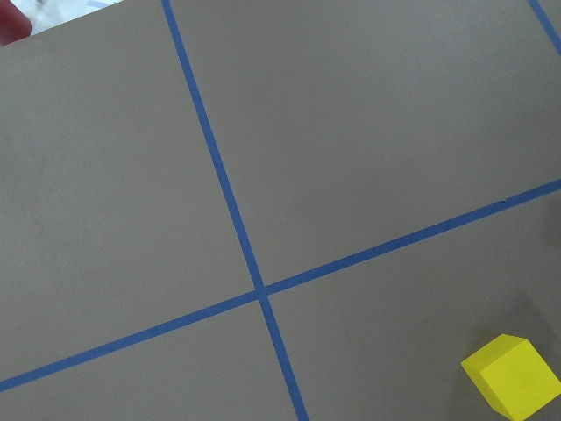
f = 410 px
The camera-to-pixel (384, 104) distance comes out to 45.5 cm.
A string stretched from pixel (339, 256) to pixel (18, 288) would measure 35.4 cm.
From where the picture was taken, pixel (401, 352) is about 40.1 cm away.
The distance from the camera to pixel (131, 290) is 43.7 cm.
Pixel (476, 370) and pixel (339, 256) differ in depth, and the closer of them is pixel (476, 370).
